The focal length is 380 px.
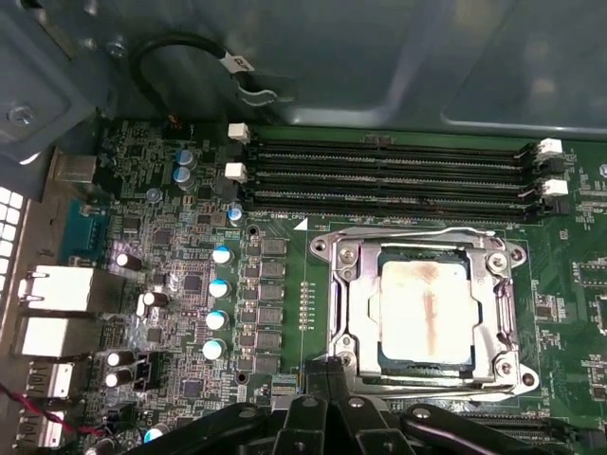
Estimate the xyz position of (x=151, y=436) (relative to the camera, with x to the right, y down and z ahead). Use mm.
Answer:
(-61, 83, 151)

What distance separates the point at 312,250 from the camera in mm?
176

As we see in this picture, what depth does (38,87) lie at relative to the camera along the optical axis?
4.66 inches

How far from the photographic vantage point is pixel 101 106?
146 millimetres

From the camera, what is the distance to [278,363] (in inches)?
6.33

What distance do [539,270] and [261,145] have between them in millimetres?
146

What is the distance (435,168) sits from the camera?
0.610 feet

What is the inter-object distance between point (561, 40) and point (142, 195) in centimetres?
18.4

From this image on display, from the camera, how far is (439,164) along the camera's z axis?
0.614ft

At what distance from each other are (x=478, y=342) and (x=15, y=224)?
19.2 cm

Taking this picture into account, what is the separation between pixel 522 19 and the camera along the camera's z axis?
124 mm

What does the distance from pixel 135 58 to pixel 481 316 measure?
6.95 inches

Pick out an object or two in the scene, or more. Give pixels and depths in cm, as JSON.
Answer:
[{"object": "lowered cpu cover", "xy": [339, 301], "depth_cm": 16.8}]

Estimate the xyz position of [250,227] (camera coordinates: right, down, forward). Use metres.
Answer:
(-0.024, -0.002, 0.179)

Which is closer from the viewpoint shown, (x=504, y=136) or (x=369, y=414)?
(x=369, y=414)

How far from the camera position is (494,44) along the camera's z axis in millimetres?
135

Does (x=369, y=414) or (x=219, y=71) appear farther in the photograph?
(x=219, y=71)

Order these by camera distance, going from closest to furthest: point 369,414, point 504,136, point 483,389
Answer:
point 369,414
point 483,389
point 504,136
